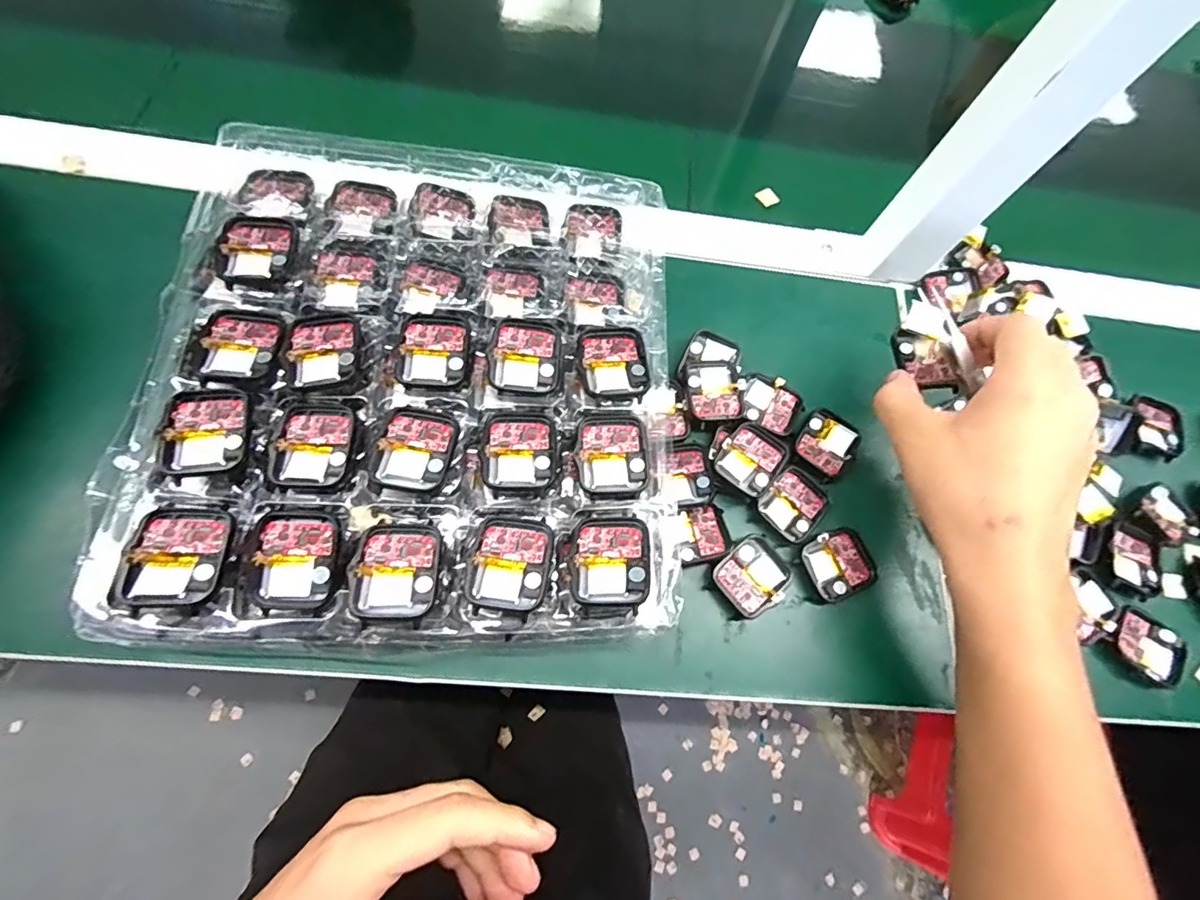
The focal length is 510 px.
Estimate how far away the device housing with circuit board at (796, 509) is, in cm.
32.0
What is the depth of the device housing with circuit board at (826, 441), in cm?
33.5
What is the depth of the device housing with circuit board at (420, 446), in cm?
25.3
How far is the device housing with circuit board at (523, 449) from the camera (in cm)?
26.4
